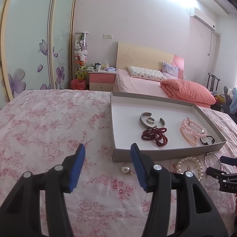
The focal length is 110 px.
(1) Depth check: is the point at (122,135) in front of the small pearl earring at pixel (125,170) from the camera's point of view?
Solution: No
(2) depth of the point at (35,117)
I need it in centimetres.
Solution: Estimated at 23.1 centimetres.
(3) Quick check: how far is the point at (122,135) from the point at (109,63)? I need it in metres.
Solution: Roughly 2.081 metres.
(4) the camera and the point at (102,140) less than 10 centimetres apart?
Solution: No
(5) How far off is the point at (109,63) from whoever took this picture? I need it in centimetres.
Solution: Somewhere near 199.2 centimetres.
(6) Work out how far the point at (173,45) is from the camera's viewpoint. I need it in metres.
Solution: Around 1.799 metres.
